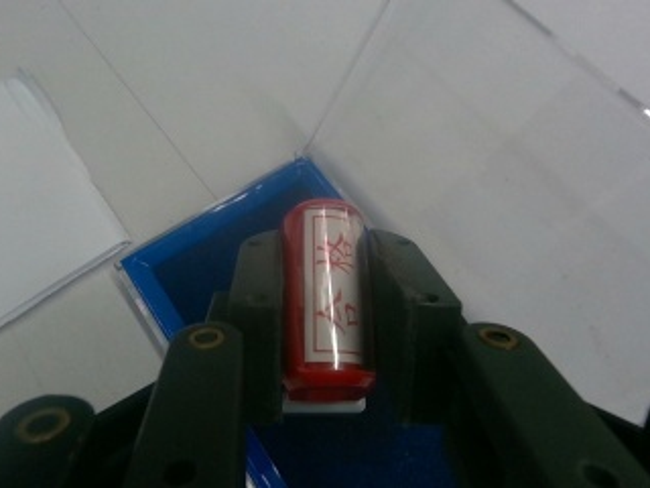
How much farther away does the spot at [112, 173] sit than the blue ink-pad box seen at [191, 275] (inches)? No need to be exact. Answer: 1in
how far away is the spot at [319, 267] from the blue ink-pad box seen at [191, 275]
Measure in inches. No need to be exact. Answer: 3in
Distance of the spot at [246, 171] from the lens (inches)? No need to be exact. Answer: 7in
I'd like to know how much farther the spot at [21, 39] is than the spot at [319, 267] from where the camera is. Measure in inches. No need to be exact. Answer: 4in
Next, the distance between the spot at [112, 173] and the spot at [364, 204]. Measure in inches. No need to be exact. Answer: 4in
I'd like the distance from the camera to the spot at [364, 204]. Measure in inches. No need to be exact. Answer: 8in
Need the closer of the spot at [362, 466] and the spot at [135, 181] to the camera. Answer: the spot at [362, 466]
